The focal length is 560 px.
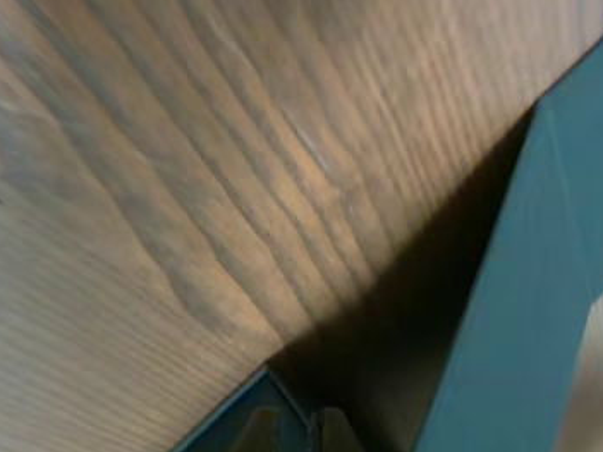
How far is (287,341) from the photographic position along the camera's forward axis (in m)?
0.236

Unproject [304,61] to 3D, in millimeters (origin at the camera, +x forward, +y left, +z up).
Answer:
(175, -1, 51)

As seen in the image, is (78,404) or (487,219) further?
(487,219)

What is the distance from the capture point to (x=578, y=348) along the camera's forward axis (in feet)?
1.191

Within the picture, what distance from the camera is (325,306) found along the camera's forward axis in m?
0.238

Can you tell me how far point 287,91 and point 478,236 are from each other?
140mm

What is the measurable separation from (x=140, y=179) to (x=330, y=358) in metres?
0.134

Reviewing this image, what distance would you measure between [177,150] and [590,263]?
28.8cm

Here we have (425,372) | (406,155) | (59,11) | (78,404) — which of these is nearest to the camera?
(59,11)

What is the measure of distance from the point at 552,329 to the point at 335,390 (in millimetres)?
128

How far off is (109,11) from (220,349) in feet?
0.426

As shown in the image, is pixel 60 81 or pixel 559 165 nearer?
pixel 60 81

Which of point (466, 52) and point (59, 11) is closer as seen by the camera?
point (59, 11)

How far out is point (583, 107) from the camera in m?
0.262

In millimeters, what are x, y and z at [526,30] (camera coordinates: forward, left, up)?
(219, -88, 76)

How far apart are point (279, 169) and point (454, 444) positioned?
4.91 inches

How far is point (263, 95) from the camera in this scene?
0.173 metres

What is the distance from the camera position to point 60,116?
14.5cm

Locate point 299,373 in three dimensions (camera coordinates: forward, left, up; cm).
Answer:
(25.2, 0.1, -6.7)

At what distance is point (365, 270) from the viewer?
0.787 feet

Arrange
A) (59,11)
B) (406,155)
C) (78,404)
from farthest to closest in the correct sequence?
(406,155), (78,404), (59,11)

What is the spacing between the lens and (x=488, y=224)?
272 mm

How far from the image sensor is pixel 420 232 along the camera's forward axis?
24.6 cm
